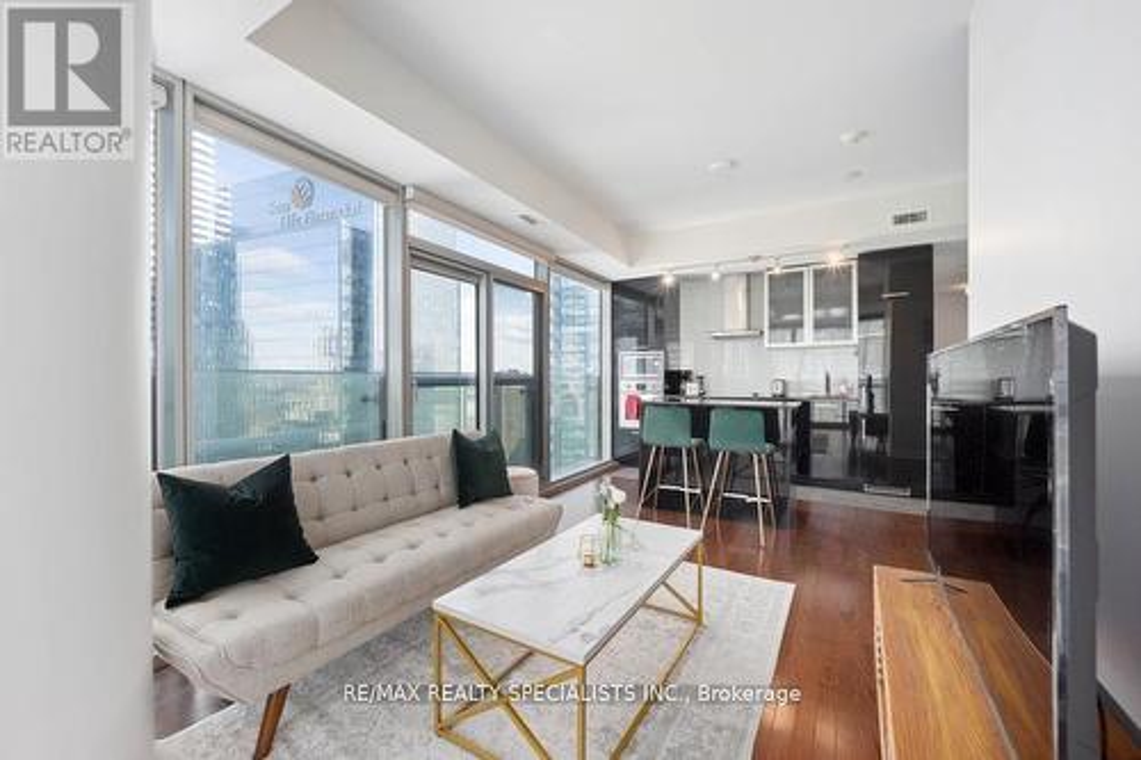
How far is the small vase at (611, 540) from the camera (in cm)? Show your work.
Opposite edges: (612, 516), (610, 564)
Real span: about 20.5 cm
Span in pixels = sqrt((612 - 610)^2 + (564 - 516)^2) = 48 px
Focal length: about 470 px
Distance from the camera = focal length * real span / span in pixels = 470 * 20.5 / 48 = 200.7 cm
